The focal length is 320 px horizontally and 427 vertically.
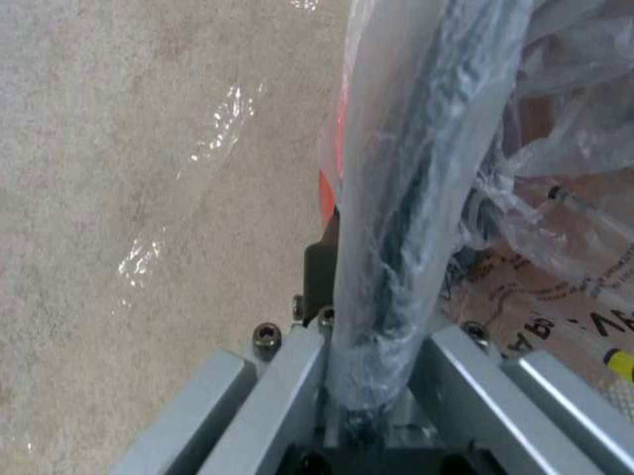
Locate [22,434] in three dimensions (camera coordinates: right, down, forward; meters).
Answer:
(-0.379, 0.193, 0.412)

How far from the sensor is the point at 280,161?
0.434m

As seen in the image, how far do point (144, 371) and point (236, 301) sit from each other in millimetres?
136

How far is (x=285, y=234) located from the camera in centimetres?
42.8

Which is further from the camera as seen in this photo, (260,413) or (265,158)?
(265,158)

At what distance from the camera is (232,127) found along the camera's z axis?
43.7cm

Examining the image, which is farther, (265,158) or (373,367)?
(265,158)

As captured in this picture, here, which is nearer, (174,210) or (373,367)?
(373,367)

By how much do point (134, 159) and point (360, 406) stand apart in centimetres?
44.9

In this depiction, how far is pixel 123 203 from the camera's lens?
0.429 meters

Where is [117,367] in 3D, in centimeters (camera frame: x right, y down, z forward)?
(-25.7, 12.9, 41.5)

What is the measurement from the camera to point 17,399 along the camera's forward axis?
0.415 m

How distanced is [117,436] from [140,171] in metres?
0.262

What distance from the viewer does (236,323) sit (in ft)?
1.376

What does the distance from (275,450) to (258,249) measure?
0.369 m

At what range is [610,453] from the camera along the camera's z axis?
60 mm

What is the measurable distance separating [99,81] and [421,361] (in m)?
0.520

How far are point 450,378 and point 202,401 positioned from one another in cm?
5.9

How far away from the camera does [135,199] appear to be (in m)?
0.429

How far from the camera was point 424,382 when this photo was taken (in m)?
0.090

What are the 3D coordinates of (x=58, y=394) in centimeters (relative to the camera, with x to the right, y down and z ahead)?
(-33.4, 15.5, 41.3)
